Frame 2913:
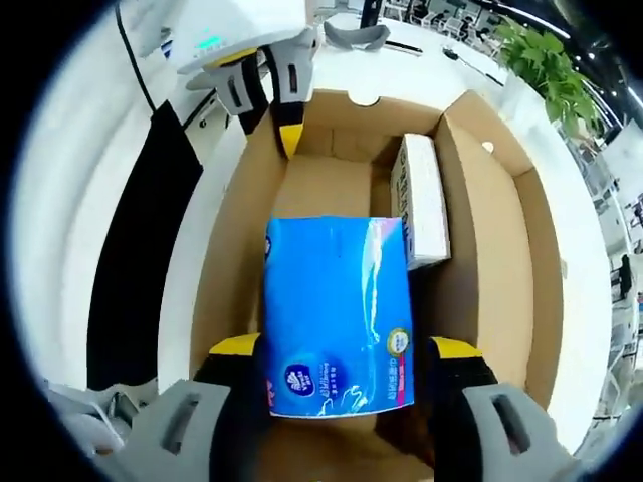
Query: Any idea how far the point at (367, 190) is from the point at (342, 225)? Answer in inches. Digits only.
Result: 3.8
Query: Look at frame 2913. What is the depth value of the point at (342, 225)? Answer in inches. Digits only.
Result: 5.5
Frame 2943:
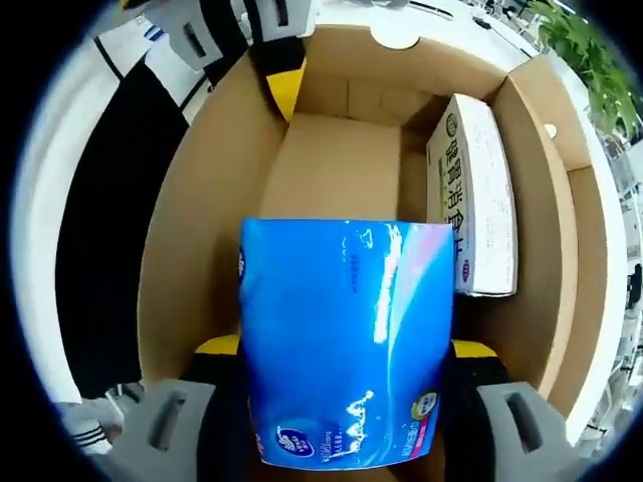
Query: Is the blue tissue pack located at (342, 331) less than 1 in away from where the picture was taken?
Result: no
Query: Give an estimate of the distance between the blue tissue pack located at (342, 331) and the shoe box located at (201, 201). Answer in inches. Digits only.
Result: 3.2
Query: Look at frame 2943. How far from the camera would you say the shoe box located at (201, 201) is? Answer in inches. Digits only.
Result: 3.1
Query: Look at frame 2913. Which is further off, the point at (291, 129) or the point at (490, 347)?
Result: point at (291, 129)
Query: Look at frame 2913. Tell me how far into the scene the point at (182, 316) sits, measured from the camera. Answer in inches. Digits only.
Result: 6.4
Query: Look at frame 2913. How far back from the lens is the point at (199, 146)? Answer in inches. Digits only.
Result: 44.0
